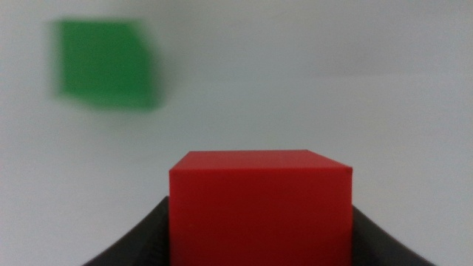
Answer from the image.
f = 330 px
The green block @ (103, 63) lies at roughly 198 millimeters from the camera.
